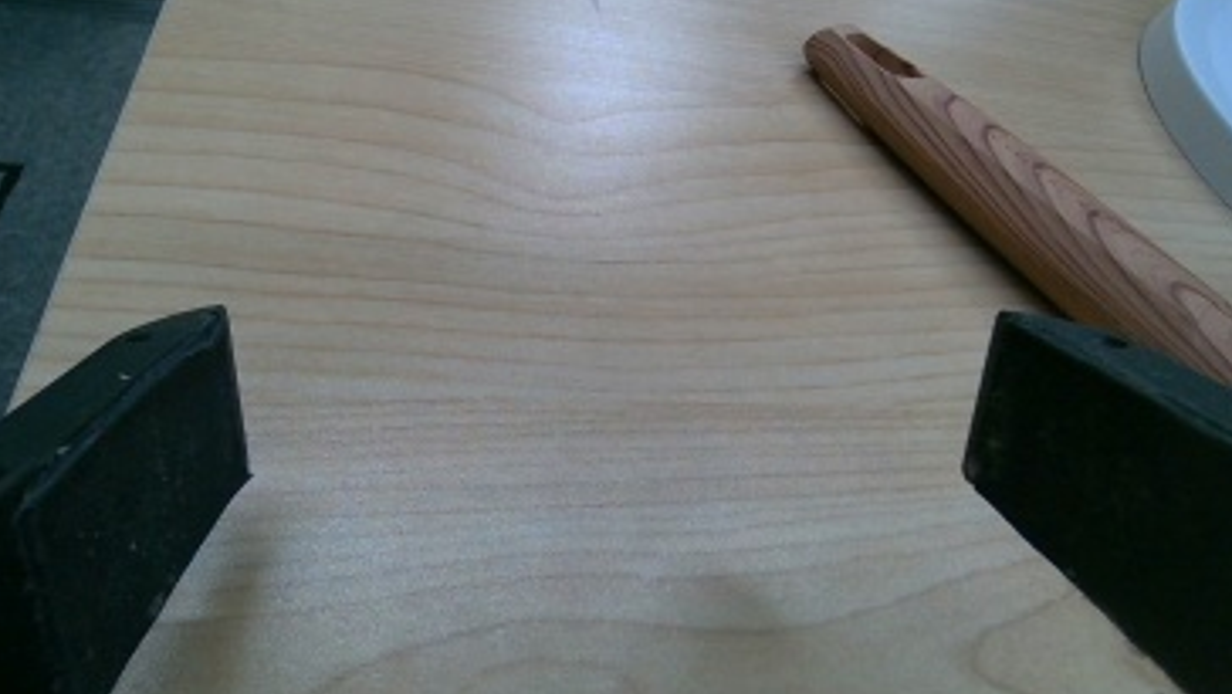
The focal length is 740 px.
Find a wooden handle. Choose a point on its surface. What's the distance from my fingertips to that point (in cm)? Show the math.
Where the fingertips would meet: at (593, 334), depth: about 11.2 cm
Wooden handle: at (1111, 279), depth: about 14.2 cm
Forward = object depth - fingertip depth = 14.2 - 11.2 = 3.0 cm
Right of the fingertips: about 10.4 cm
Down from the fingertips: about -1.0 cm
Distance = sqrt(forward^2 + right^2 + down^2) = sqrt(3.0^2 + 10.4^2 + (-1.0)^2) = 10.9 cm
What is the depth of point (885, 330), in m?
0.146
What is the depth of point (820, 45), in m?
0.189
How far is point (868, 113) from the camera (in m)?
0.179
